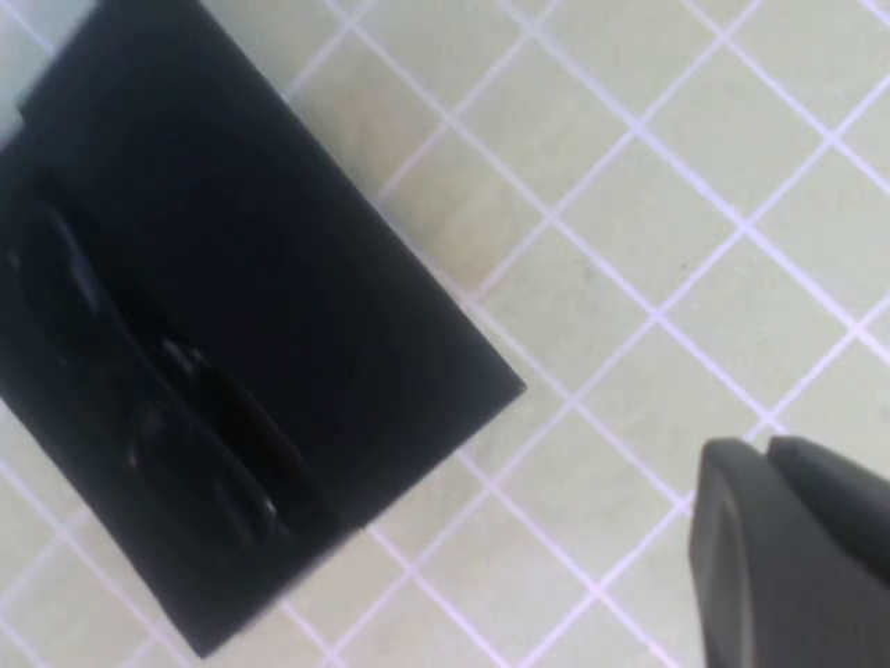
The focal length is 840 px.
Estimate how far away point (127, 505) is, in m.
0.266
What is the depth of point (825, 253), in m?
0.279
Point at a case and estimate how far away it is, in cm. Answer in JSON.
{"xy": [321, 279], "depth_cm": 24.5}
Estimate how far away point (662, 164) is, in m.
0.285
